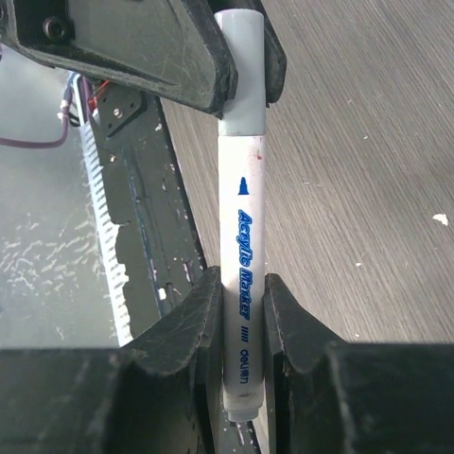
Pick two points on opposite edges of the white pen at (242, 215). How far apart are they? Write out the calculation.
True size ≈ 1.3 cm
Edges: (219, 216), (263, 215)
Size in the image = √((263 − 219)² + (216 − 215)²) = 44 px
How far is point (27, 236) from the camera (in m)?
0.553
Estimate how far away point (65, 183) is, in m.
0.523
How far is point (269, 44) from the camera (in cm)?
10.6
